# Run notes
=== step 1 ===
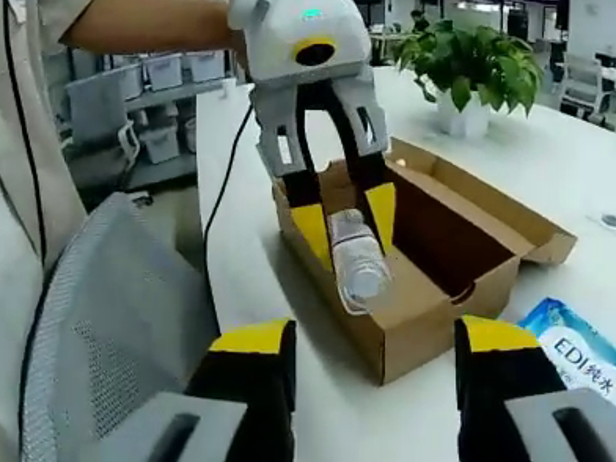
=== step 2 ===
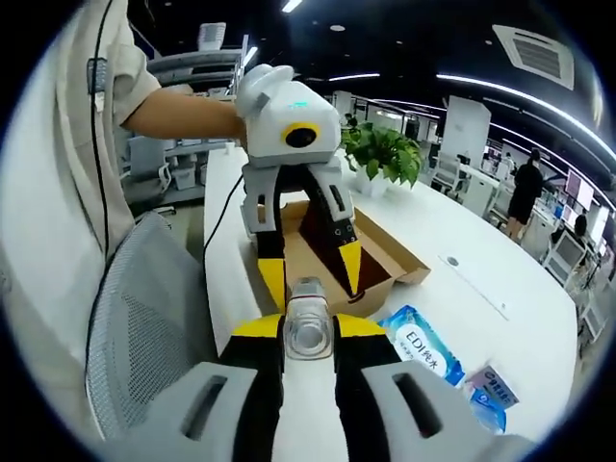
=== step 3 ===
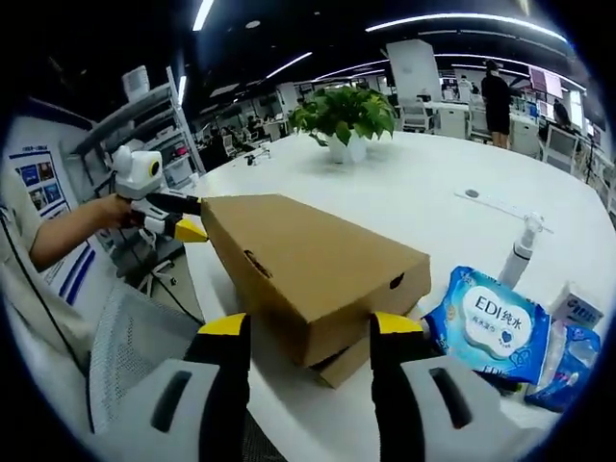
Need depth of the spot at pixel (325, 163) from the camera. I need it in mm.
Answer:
784 mm.
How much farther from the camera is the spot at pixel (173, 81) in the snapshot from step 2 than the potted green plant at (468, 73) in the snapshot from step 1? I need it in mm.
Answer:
1497 mm.
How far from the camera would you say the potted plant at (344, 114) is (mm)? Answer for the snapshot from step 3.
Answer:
574 mm.
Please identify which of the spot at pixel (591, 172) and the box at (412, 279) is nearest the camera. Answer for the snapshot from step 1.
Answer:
The box at (412, 279).
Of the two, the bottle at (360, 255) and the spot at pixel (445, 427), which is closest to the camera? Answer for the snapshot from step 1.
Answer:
The bottle at (360, 255).
